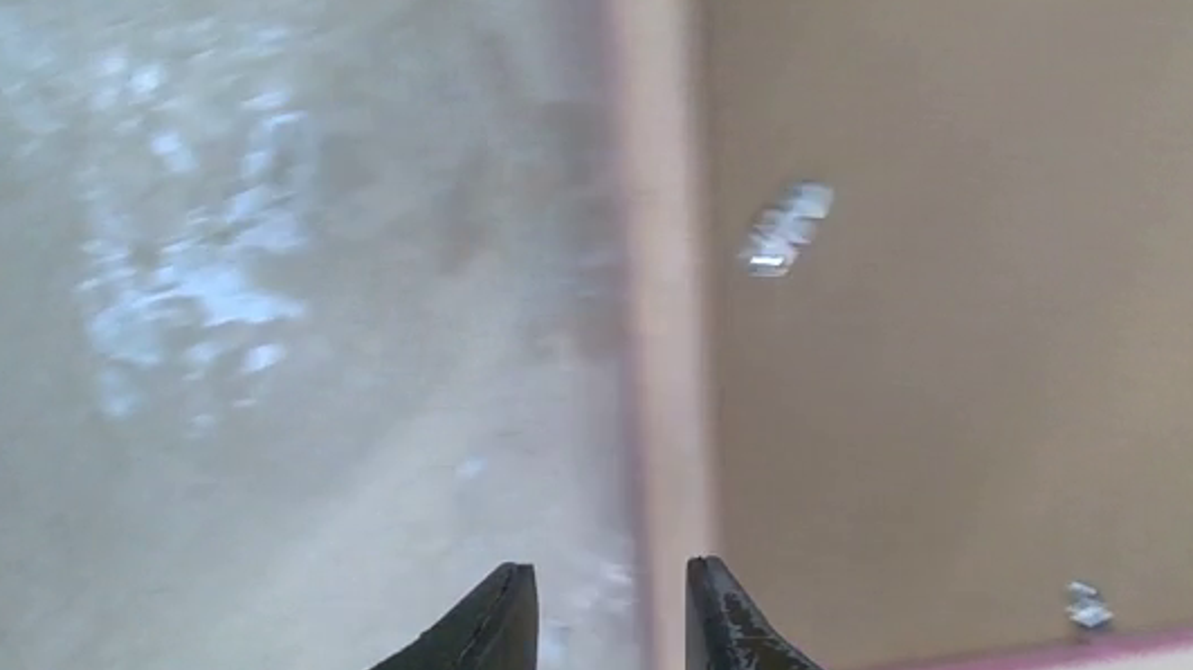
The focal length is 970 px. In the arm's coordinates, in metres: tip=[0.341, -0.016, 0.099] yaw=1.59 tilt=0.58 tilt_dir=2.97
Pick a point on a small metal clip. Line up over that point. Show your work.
Small metal clip: pixel (785, 225)
Going straight down, the gripper lands at: (583, 429)
Error right in the picture ≈ 0.046 m
Error up in the picture ≈ 0.048 m
Picture right, in the arm's axes = (cos(yaw), sin(yaw)) = (cos(1.59), sin(1.59)) = (-0.019, 1.000)
Picture up, in the arm's axes = (-sin(yaw), cos(yaw)) = (-1.000, -0.019)
Move = error right * picture right + error up * picture up = 0.046 * (-0.019, 1.000) + 0.048 * (-1.000, -0.019) = (-0.049, 0.045) m
Target = tip + move = (0.341, -0.016) + (-0.049, 0.045) = (0.292, 0.029) m
Distance to move = sqrt((-0.049)^2 + 0.045^2) = 0.067 m
Lined up before moving (within 0.02 m)? 0.067 >= 0.02, so no
